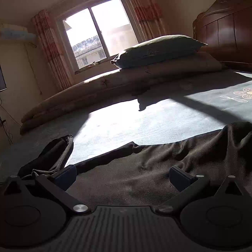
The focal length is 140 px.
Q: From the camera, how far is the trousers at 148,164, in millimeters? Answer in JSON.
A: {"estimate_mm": 273}
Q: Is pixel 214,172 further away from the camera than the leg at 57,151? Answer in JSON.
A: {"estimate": false}
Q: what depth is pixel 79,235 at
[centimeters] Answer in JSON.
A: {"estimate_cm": 3.8}
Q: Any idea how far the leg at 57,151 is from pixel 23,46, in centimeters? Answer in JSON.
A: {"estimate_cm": 284.3}
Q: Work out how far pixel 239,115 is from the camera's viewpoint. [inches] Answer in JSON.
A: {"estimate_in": 12.3}
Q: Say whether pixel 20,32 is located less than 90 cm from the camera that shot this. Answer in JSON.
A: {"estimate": false}
